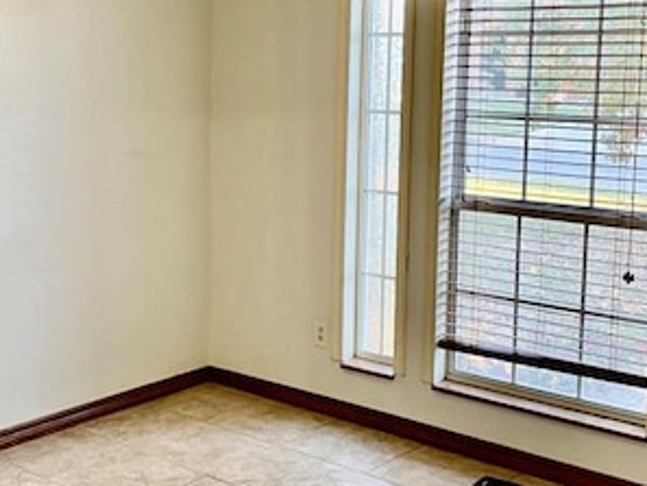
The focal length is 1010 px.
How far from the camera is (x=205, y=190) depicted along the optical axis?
16.2 ft

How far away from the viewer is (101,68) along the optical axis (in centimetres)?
431

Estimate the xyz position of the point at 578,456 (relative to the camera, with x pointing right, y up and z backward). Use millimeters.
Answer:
(958, -804, -3966)

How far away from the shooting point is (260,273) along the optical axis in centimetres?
483

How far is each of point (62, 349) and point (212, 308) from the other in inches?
36.3

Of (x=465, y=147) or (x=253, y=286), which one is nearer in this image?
(x=465, y=147)

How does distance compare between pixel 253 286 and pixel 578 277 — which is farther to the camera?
pixel 253 286

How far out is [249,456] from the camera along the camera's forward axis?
4176 mm

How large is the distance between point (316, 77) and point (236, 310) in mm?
1232

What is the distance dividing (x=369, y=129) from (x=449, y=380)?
3.71ft

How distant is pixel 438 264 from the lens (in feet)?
13.9

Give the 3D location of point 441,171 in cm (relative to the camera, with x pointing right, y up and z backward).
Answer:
(47, 30, -415)

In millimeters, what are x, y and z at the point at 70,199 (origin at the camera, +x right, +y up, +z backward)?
(-1091, 187, -4277)

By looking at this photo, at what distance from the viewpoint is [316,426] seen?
4548 mm

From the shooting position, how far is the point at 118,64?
4380 millimetres

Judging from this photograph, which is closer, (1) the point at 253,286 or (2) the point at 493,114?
(2) the point at 493,114

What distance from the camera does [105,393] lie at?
180 inches

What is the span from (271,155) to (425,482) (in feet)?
5.38

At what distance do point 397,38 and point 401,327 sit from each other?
4.07ft

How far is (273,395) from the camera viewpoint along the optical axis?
4848 mm

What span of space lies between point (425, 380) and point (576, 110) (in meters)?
1.28
